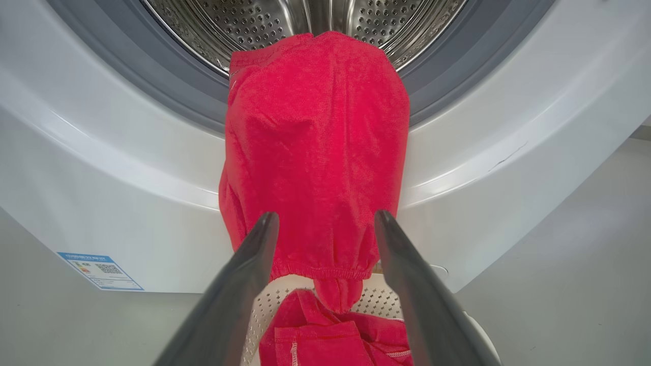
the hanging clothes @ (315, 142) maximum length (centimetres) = 20.9
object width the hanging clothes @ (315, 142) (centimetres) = 13.7
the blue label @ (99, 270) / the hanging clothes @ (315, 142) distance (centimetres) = 40.3
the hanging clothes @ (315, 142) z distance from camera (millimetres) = 177
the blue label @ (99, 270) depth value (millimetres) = 349
